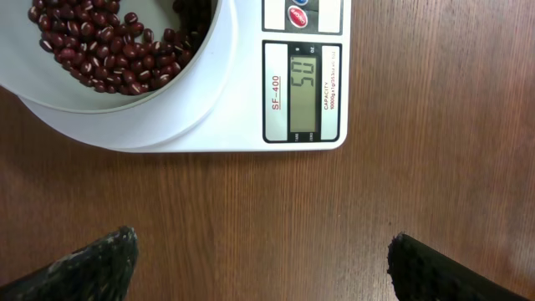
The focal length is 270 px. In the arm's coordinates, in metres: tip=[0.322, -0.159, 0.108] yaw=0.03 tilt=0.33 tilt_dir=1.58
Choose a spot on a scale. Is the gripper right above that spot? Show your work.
Scale: pixel (257, 99)
Going straight down, the gripper lands at: (265, 175)
Offset right in the picture ≈ -0.006 m
Offset up in the picture ≈ 0.058 m
Picture right, in the arm's axes = (cos(yaw), sin(yaw)) = (cos(0.03), sin(0.03)) = (1.000, 0.030)
Picture up, in the arm's axes = (-sin(yaw), cos(yaw)) = (-0.030, 1.000)
Move = offset right * picture right + offset up * picture up = -0.006 * (1.000, 0.030) + 0.058 * (-0.030, 1.000) = (-0.008, 0.058) m
New position = tip + move = (0.322, -0.159) + (-0.008, 0.058) = (0.314, -0.101) m
Length of the move = sqrt((-0.008)^2 + 0.058^2) = 0.059 m
Lined up (within 0.02 m)? 0.059 >= 0.02, so no
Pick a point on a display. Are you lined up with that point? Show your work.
Display: pixel (303, 63)
Going straight down, the gripper lands at: (265, 175)
Offset right in the picture ≈ 0.025 m
Offset up in the picture ≈ 0.082 m
Picture right, in the arm's axes = (cos(yaw), sin(yaw)) = (cos(0.03), sin(0.03)) = (1.000, 0.030)
Picture up, in the arm's axes = (-sin(yaw), cos(yaw)) = (-0.030, 1.000)
Move = offset right * picture right + offset up * picture up = 0.025 * (1.000, 0.030) + 0.082 * (-0.030, 1.000) = (0.023, 0.083) m
New position = tip + move = (0.322, -0.159) + (0.023, 0.083) = (0.345, -0.076) m
Length of the move = sqrt(0.023^2 + 0.083^2) = 0.086 m
Lined up (within 0.02 m)? 0.086 >= 0.02, so no
